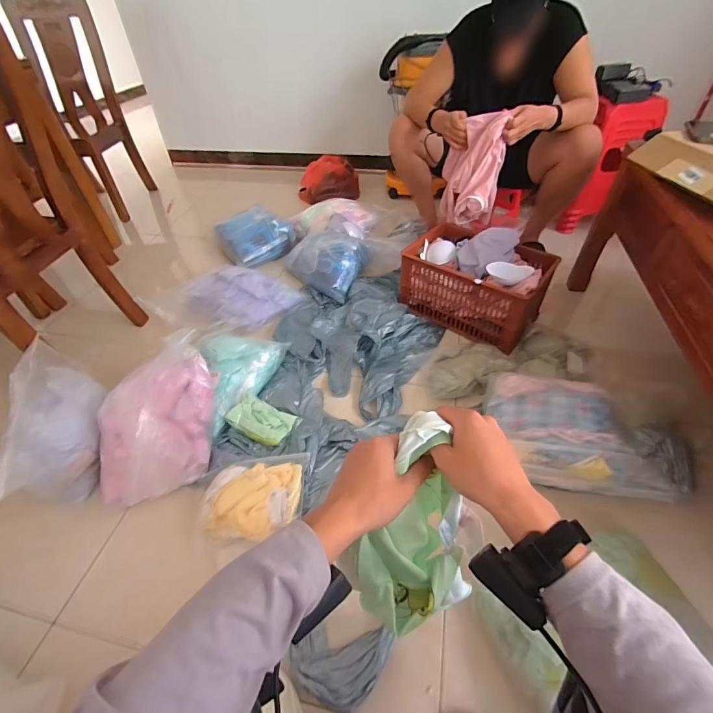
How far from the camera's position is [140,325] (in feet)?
4.735

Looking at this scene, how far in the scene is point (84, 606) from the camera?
816 millimetres

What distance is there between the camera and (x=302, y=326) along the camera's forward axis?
55.13 inches

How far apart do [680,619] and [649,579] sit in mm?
69

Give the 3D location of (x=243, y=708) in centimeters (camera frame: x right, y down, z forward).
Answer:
(-8.8, 27.4, 29.3)

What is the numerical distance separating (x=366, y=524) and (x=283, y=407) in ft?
2.676

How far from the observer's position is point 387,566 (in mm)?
454

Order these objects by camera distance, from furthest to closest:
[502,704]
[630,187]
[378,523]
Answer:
[630,187], [502,704], [378,523]

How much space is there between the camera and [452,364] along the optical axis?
119.6 cm

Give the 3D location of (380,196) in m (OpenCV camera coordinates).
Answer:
(0.144, -0.949, 2.233)

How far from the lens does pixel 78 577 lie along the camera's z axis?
838mm

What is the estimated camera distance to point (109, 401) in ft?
3.053

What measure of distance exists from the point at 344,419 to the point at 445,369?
34.9cm

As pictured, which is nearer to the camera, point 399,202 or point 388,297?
point 388,297

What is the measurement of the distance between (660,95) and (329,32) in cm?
173.5

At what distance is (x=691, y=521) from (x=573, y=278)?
37.91 inches

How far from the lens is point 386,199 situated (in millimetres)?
2236

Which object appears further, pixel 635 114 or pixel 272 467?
pixel 635 114

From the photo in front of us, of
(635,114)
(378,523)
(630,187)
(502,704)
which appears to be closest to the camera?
(378,523)

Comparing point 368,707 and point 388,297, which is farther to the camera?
point 388,297

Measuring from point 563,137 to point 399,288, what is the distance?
2.571 feet

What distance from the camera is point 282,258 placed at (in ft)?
5.766

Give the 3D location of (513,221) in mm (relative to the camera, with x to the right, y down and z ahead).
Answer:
(775, -666, 1861)
